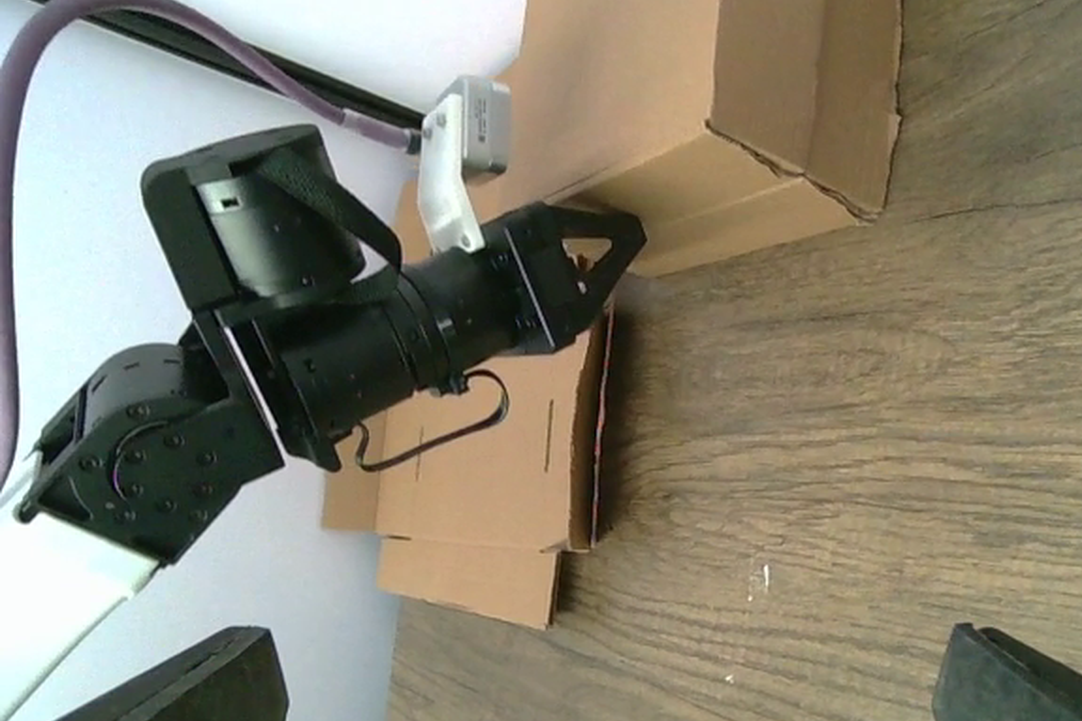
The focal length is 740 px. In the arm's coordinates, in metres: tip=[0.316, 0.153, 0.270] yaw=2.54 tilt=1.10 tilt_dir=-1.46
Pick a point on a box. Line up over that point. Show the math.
Box: pixel (704, 95)
Where the gripper would land: right of the image
Error right in the image ≈ -0.098 m
Error up in the image ≈ 0.225 m
Image right, in the arm's axes = (cos(yaw), sin(yaw)) = (cos(2.54), sin(2.54)) = (-0.824, 0.566)
Image up, in the arm's axes = (-sin(yaw), cos(yaw)) = (-0.566, -0.824)
Move = error right × image right + error up × image up = -0.098 × (-0.824, 0.566) + 0.225 × (-0.566, -0.824) = (-0.047, -0.241) m
Target = tip + move = (0.316, 0.153) + (-0.047, -0.241) = (0.269, -0.088) m
Distance to move = √((-0.047)² + (-0.241)²) = 0.246 m
Lined up before moving (within 0.02 m)? 0.246 ≥ 0.02, so no
